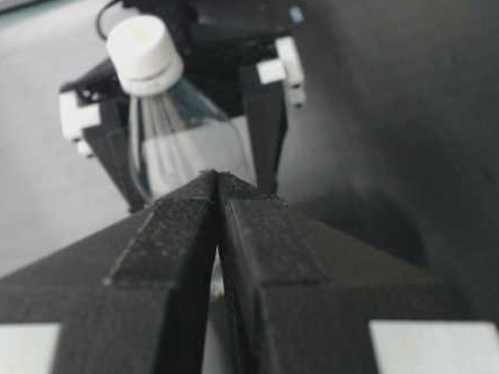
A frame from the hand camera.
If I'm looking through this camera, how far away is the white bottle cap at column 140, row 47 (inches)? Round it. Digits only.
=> 14
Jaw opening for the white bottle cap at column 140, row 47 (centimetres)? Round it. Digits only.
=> 3
